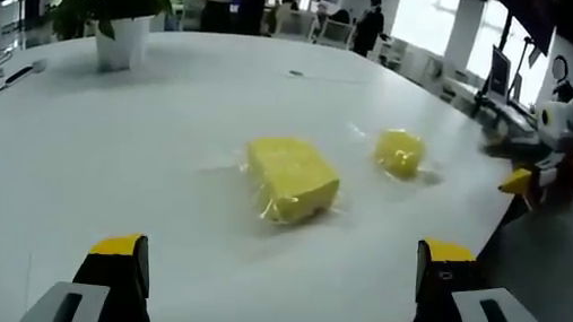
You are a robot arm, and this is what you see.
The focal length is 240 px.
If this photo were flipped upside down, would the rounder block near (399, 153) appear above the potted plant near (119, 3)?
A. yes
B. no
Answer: A
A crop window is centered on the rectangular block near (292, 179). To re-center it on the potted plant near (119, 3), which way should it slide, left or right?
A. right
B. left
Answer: B
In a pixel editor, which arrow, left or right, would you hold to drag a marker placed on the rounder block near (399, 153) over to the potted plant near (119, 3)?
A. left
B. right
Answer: A
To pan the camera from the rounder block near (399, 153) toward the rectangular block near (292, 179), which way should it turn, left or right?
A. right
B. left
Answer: B
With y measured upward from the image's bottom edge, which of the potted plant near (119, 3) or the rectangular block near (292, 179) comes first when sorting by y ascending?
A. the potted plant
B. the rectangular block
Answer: B
